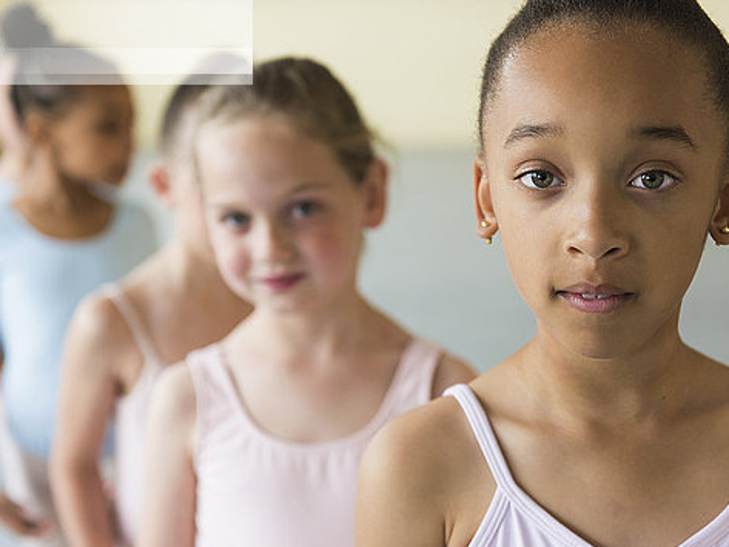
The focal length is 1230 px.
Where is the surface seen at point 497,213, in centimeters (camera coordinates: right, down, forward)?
(8, -4, 75)

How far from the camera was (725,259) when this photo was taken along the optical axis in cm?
332

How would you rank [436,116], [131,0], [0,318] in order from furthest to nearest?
[436,116] > [131,0] > [0,318]

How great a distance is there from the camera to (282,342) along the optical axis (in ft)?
3.62

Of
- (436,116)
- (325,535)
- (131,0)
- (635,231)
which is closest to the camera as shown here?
(635,231)

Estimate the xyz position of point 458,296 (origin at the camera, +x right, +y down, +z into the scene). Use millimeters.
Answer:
(244, 60, 3195)

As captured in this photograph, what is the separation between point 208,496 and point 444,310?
2067 millimetres

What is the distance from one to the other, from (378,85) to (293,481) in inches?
147

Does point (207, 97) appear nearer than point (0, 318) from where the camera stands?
Yes

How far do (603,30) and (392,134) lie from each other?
4019 mm

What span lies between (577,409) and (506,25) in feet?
0.81

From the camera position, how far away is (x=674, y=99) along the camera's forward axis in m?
0.70

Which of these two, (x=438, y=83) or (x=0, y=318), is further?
(x=438, y=83)

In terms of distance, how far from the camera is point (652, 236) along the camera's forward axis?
696mm

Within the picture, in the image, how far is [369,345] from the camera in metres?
1.11

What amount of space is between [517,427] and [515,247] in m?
0.13

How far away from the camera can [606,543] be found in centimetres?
76

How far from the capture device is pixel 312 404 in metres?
1.07

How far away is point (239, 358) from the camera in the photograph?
3.65 feet

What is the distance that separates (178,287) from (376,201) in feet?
1.01

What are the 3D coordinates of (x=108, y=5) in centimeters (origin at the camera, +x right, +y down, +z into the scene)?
(-78, -82, 374)

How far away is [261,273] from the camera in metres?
1.05

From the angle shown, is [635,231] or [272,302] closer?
[635,231]
